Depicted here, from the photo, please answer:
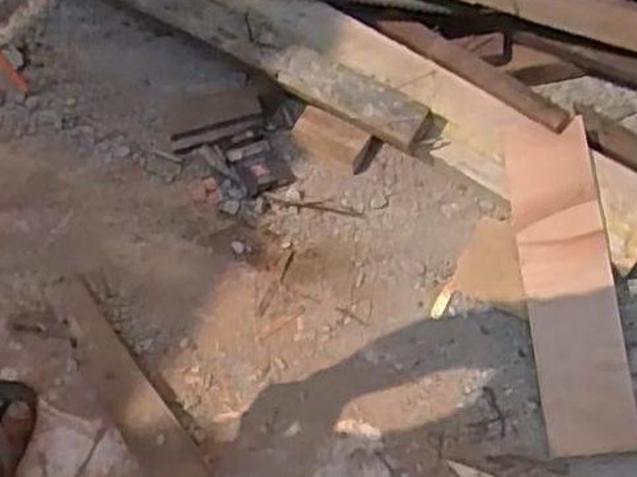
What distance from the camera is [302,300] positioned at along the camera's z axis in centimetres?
100.4

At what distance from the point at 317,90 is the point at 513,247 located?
1.097 feet

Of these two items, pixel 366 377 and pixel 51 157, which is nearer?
pixel 366 377

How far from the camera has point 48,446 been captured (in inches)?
37.26

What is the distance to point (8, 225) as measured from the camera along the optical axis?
109.0 cm

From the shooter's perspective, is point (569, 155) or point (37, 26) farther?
point (37, 26)

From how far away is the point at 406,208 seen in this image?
1.053 metres

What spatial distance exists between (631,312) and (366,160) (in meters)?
0.404

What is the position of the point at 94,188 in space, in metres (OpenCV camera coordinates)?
(-0.320, -0.072, 1.120)

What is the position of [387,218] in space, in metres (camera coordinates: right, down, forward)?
(0.094, -0.027, 1.052)

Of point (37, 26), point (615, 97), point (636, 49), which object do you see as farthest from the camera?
point (37, 26)

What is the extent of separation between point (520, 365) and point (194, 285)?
430 mm

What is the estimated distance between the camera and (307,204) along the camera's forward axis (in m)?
1.065

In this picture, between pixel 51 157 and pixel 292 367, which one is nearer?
pixel 292 367

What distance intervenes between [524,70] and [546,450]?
522 millimetres

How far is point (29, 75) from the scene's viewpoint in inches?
46.59

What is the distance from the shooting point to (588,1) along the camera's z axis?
93.3 centimetres

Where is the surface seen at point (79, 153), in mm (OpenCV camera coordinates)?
(-348, -125, 1143)

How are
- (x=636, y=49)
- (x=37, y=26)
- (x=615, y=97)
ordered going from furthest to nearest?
(x=37, y=26) → (x=615, y=97) → (x=636, y=49)

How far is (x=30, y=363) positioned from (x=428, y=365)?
1.636ft

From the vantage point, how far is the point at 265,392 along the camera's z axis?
0.957 meters

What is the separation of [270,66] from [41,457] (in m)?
0.571

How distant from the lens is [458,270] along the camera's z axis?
0.987m
